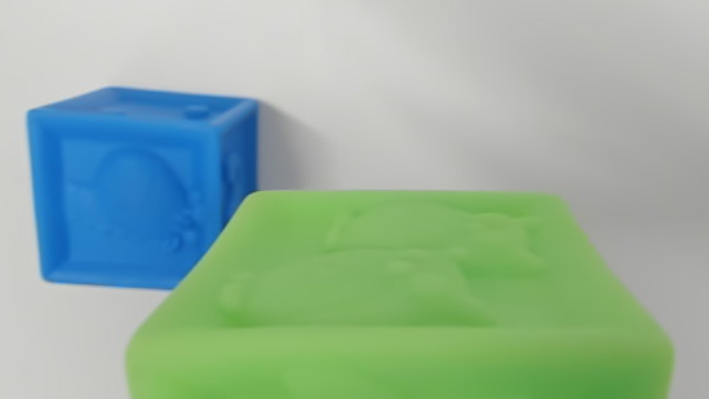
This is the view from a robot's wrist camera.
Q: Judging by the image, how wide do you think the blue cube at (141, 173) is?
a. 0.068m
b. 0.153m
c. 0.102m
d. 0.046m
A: a
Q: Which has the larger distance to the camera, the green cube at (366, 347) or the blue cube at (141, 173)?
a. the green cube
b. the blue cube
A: b
